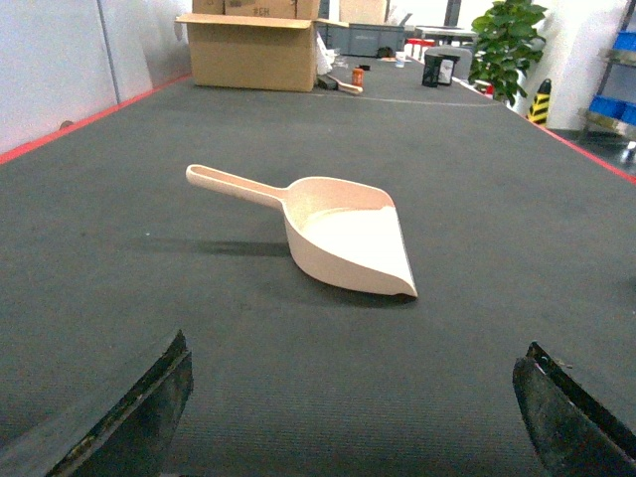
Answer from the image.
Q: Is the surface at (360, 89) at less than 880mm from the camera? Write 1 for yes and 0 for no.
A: 0
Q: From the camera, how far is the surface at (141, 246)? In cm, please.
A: It's 52.4cm away.
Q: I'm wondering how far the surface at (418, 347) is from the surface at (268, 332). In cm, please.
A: Estimated: 15.1cm.
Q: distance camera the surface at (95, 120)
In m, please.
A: Maybe 1.054m.
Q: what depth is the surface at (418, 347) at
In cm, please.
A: Around 39.2cm.
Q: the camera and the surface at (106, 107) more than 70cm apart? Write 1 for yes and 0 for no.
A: 1
